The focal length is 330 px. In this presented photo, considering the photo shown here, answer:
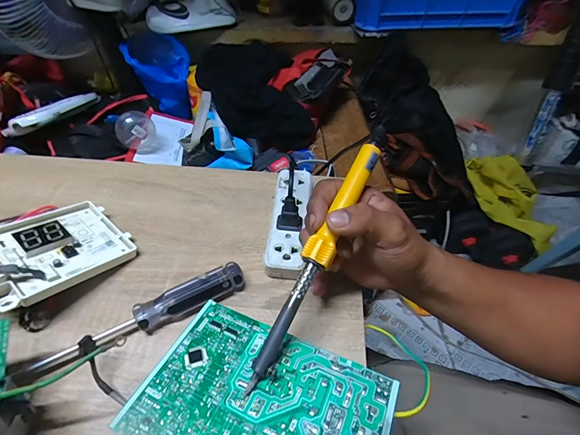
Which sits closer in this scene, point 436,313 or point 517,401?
point 436,313

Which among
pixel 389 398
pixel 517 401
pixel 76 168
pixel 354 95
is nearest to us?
pixel 389 398

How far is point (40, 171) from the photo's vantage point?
440 mm

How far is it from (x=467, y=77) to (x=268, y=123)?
37.03 inches

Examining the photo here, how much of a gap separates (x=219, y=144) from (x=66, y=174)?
0.40 m

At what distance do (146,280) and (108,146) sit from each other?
0.69 meters

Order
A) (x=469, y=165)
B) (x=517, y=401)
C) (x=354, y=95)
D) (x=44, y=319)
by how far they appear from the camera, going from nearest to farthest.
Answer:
(x=44, y=319), (x=517, y=401), (x=354, y=95), (x=469, y=165)

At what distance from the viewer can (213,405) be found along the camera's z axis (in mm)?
239

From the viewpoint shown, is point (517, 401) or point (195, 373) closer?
point (195, 373)

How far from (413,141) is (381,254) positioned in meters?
0.81

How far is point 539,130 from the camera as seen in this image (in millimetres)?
1255

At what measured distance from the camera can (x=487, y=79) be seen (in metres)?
1.32

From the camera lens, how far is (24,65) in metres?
1.03

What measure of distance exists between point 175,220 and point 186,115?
2.329 feet

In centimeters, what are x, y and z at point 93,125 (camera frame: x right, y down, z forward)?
(-54.4, -25.5, 91.9)

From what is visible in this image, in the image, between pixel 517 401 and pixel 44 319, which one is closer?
pixel 44 319

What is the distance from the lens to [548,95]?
1.21m

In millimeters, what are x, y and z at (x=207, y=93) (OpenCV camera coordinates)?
(-193, -288, 773)

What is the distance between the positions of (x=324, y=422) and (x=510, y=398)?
0.30 metres

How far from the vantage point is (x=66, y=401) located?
270 millimetres

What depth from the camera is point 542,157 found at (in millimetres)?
1317

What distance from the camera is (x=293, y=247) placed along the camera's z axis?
1.138 feet

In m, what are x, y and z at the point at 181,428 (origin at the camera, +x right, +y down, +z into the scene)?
(-0.074, 0.144, 0.227)
